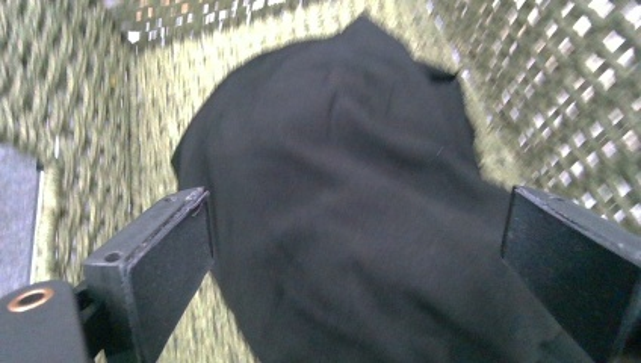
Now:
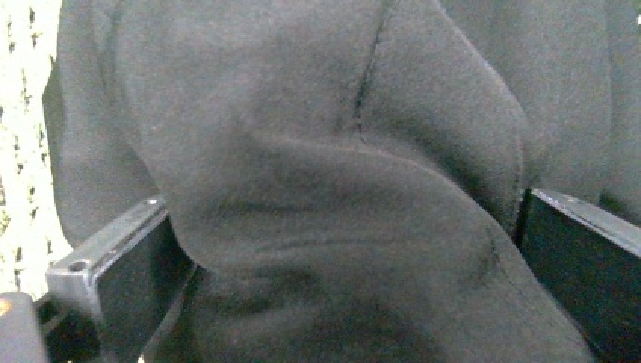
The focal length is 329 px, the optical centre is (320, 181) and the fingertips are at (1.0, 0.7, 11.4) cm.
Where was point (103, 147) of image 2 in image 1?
[203, 196]
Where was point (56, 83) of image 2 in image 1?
[180, 150]
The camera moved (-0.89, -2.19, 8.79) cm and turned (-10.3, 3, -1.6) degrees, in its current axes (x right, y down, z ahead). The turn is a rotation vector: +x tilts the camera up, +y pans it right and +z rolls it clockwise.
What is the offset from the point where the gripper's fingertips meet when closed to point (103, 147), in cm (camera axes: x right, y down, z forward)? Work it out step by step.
Same point in image 1: (203, 196)
Lens distortion: small
With the camera's turn undone = (203, 196) rotated by (10.3, -3, 1.6) degrees = (182, 133)
Shift in x = 182 − 103 = 79 px
Pixels from centre = 182 − 320 = -138 px
Depth = (focal length × move right − pixels from centre × move ahead) / shift = (329 × (-0.89) − (-138) × 8.79) / 79 = (-292.81 − (-1213.02)) / 79 = 920.21 / 79 = 11.6 cm
Right of the camera = (x − centre x) × depth / focal length = (103 − 320) × 11.6 / 329 = -7.7 cm
Down from the camera = (y − centre y) × depth / focal length = (147 − 181) × 11.6 / 329 = -1.2 cm
Offset = (right, down, depth) − fingertips = (-7.7, -1.2, 11.6) − (1.0, 0.7, 11.4) = (-8.7, -1.9, 0.2) cm
Between the fingers? no
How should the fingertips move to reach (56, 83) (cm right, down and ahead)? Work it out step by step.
Same point in image 1: (180, 150)
Lens distortion: small
With the camera's turn undone = (180, 150) rotated by (10.3, -3, 1.6) degrees = (155, 83)
Shift in x = 155 − 56 = 99 px
Pixels from centre = 155 − 320 = -165 px
Depth = (focal length × move right − pixels from centre × move ahead) / shift = (329 × (-0.89) − (-165) × 8.79) / 99 = (-292.81 − (-1450.35)) / 99 = 1157.54 / 99 = 11.7 cm
Right of the camera = (x − centre x) × depth / focal length = (56 − 320) × 11.7 / 329 = -9.4 cm
Down from the camera = (y − centre y) × depth / focal length = (83 − 181) × 11.7 / 329 = -3.5 cm
Offset = (right, down, depth) − fingertips = (-9.4, -3.5, 11.7) − (1.0, 0.7, 11.4) = (-10.4, -4.2, 0.3) cm
Between the fingers? no
